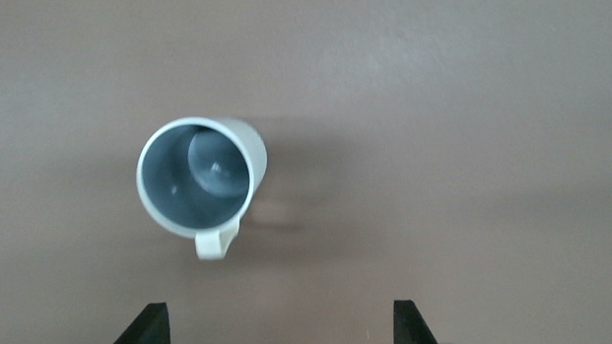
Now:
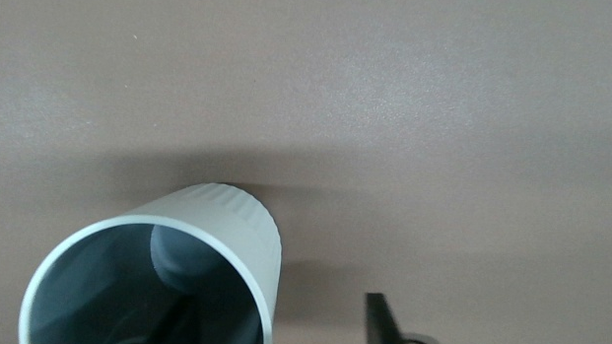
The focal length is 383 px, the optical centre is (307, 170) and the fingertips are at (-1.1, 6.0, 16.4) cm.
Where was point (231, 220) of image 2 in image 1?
[233, 120]
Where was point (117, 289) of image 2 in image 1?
[170, 172]
